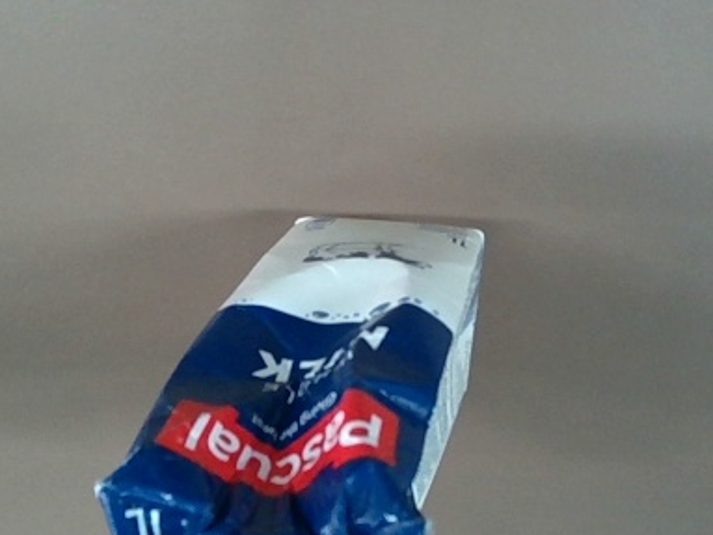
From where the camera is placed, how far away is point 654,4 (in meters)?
0.306

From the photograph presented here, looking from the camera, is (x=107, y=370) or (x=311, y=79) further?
(x=107, y=370)

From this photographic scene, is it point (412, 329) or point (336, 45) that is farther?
point (336, 45)

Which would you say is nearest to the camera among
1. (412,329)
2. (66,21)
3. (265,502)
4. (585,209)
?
(265,502)

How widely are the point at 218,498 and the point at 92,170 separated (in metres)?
0.232

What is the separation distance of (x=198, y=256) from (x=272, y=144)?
6.3cm

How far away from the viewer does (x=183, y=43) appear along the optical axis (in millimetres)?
304

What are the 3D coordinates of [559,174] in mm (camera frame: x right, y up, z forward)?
(90, 41, 326)

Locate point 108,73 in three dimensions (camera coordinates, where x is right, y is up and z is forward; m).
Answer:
(-0.106, 0.082, 0.307)

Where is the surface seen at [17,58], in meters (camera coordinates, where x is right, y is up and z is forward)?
(-0.144, 0.089, 0.304)

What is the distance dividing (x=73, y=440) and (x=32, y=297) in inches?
3.16

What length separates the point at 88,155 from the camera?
0.318 meters

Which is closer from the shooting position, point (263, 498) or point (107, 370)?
point (263, 498)

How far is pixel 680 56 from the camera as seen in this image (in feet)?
1.025

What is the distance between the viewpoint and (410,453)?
5.34 inches

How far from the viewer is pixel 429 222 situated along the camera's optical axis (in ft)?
1.087

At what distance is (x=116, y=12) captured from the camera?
300mm

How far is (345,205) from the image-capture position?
0.328 metres

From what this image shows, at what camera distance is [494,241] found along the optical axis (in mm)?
335

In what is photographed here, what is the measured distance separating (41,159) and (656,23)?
269 mm

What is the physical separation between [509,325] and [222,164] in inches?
6.06

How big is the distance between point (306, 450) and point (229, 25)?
0.218m

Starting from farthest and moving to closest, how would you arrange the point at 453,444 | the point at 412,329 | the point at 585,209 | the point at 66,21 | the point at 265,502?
the point at 453,444, the point at 585,209, the point at 66,21, the point at 412,329, the point at 265,502
